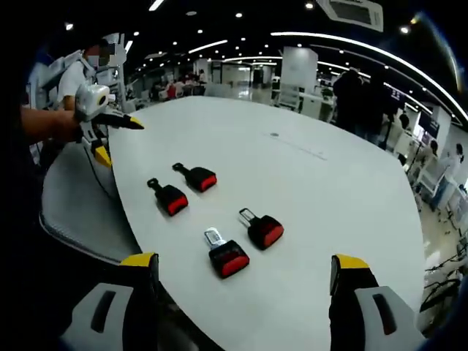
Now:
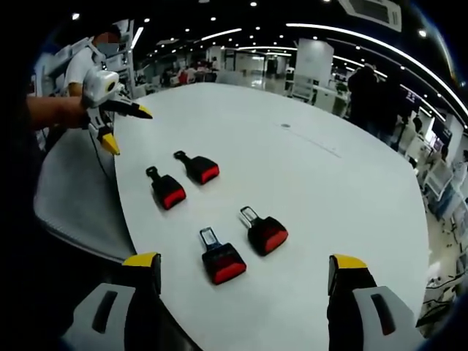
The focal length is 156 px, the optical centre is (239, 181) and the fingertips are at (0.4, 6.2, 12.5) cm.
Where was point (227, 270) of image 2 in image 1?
[232, 264]
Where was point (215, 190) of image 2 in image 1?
[214, 196]
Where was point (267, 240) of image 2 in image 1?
[265, 235]
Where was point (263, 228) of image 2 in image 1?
[261, 226]
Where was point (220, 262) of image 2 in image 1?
[226, 258]
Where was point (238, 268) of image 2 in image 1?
[243, 261]
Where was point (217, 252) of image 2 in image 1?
[223, 249]
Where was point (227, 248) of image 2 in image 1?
[231, 244]
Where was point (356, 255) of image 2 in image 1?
[356, 255]
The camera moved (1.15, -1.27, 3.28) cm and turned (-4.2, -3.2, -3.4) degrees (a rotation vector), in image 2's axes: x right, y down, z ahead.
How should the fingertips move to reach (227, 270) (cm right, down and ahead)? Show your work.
In image 1: (232, 264)
Lens distortion: too large to triangulate
Estimated depth ≈ 17.8 cm
Right of the camera ≈ -1.6 cm
Down from the camera ≈ 11.6 cm
Offset = (right, down, depth) − fingertips = (-1.6, 11.6, 17.8) − (0.4, 6.2, 12.5) = (-2.0, 5.4, 5.3) cm
Between the fingers? no
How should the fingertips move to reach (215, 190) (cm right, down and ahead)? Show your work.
In image 1: (214, 196)
Lens distortion: small
With the camera's turn undone = (214, 196) rotated by (4.2, 3.2, 3.4) degrees = (222, 183)
Disparity in x = 222 − 215 = 7 px, too small to triangulate
Estimated depth ≈ 31.5 cm
Right of the camera = (x − centre x) × depth / focal length = (215 − 239) × 31.5 / 156 = -4.8 cm
Down from the camera = (y − centre y) × depth / focal length = (190 − 181) × 31.5 / 156 = 1.8 cm
Offset = (right, down, depth) − fingertips = (-4.8, 1.8, 31.5) − (0.4, 6.2, 12.5) = (-5.2, -4.4, 19.0) cm
Between the fingers? no
